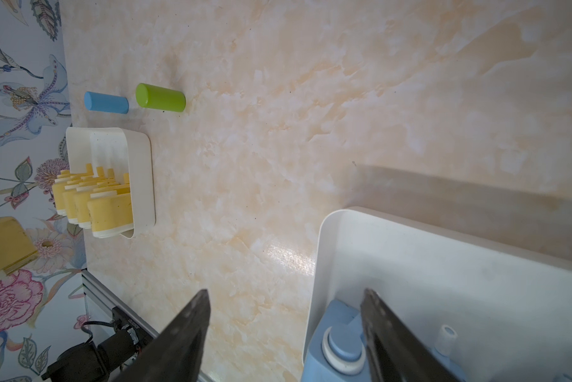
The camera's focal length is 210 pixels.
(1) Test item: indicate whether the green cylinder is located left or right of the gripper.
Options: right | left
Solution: left
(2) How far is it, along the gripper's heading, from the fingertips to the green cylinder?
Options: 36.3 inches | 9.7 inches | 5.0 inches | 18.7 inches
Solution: 9.7 inches
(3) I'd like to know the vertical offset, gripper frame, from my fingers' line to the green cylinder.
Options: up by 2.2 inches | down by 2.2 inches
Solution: up by 2.2 inches
